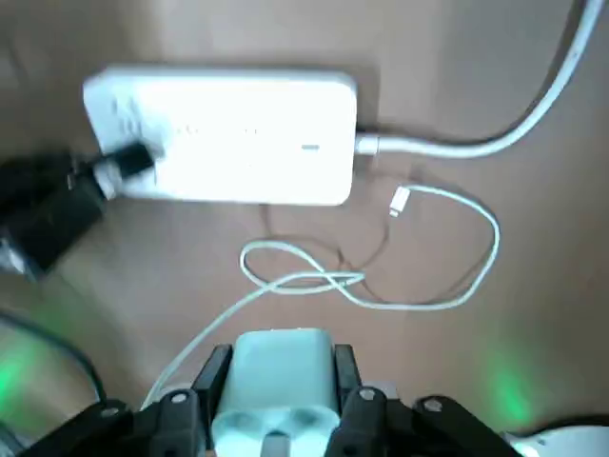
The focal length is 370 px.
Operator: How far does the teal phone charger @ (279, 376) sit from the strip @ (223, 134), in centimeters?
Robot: 17.6 cm
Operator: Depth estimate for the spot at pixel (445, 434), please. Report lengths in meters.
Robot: 0.088 m
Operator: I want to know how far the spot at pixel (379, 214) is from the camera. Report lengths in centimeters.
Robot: 31.3 cm
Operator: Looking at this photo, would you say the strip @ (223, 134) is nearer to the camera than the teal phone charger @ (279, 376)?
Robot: Nope
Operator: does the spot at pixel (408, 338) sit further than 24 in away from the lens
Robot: Nope
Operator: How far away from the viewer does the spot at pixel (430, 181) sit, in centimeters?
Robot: 29.0 cm
